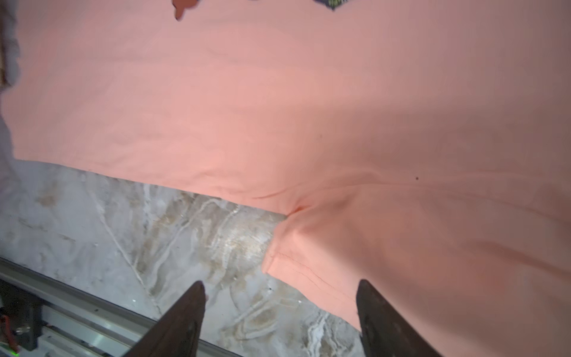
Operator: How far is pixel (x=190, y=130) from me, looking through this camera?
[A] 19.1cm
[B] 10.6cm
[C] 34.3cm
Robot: [A]
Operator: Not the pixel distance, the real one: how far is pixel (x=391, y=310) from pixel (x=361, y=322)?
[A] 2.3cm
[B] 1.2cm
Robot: [A]
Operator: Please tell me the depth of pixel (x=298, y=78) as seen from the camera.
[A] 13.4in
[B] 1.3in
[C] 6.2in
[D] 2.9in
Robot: [C]
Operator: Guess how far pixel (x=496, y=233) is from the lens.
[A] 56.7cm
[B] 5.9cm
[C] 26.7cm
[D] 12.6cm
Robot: [D]
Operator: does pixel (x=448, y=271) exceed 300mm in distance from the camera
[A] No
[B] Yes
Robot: [A]
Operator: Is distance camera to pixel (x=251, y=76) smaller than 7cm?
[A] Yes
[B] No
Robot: [B]
